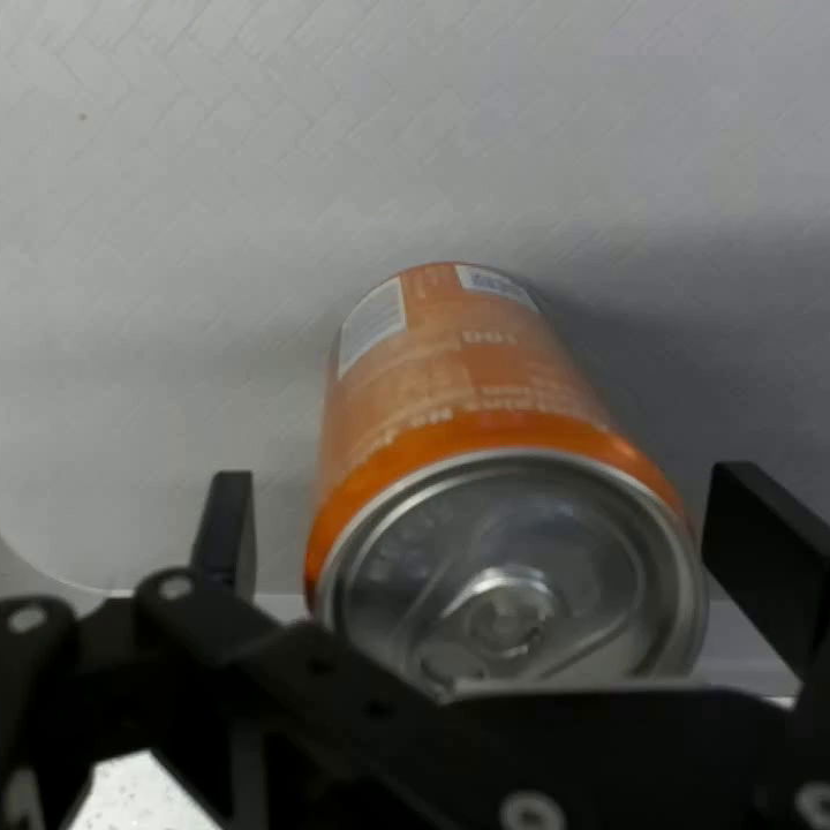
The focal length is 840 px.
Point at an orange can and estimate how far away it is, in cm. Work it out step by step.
Position in the image: (502, 557)
Opposite edges: (319, 487), (649, 461)
Size in pixels = sqrt((649 - 319)^2 + (487 - 461)^2) = 331 px
Real size ≈ 4.6 cm
Depth = focal length * real size / size in pixels = 840 * 4.6 / 331 = 11.7 cm
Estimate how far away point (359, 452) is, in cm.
12.5
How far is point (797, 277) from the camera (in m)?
0.200
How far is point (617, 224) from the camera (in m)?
0.197
